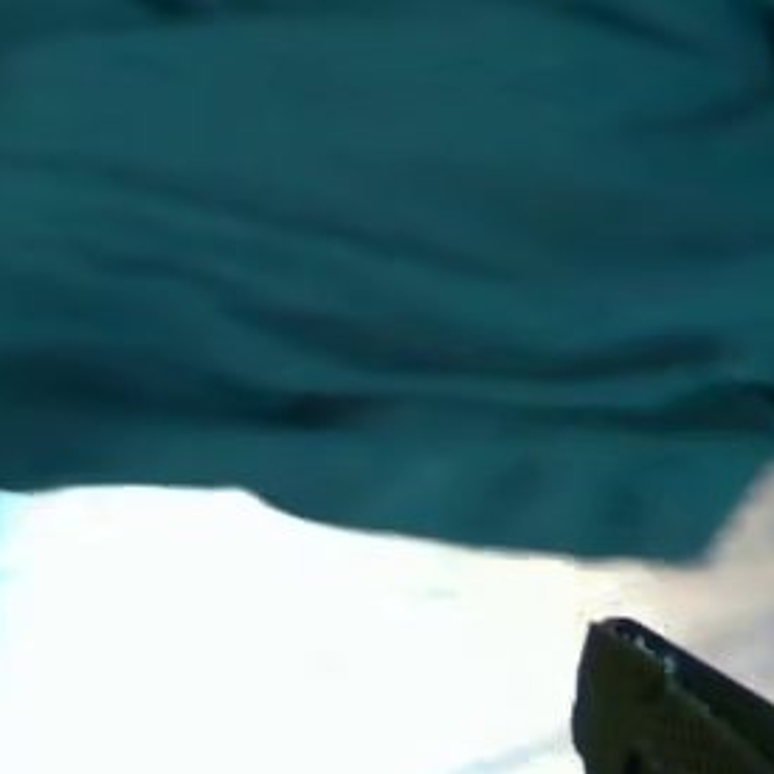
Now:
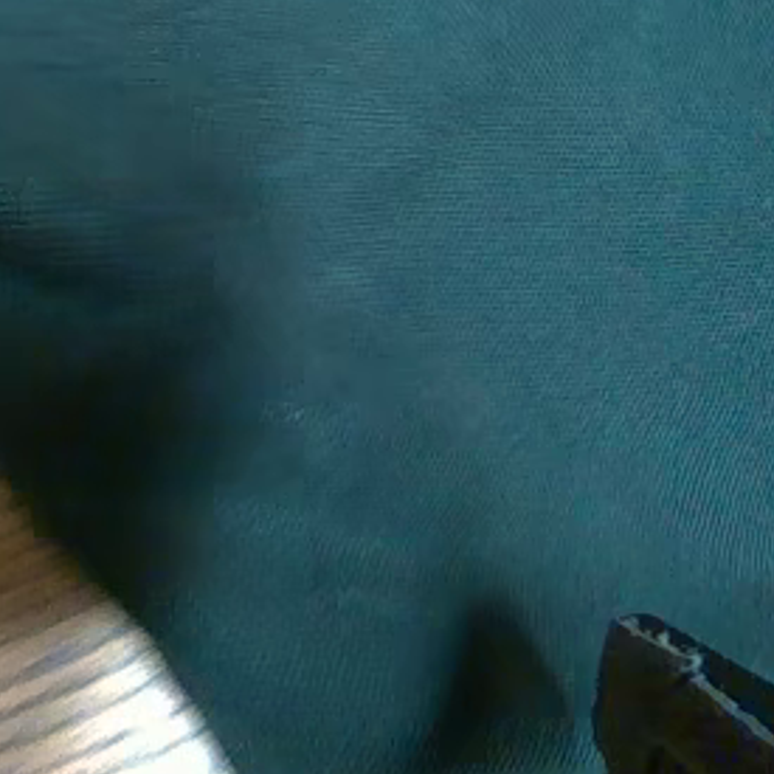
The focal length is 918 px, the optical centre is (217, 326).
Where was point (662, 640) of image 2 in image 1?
on the gripper
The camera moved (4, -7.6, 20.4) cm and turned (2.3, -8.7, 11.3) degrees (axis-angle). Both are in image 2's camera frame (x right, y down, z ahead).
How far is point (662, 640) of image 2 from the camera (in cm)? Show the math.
Same point in image 1: it moves with the camera, so can't triangulate
Estimated depth ≈ 8.5 cm
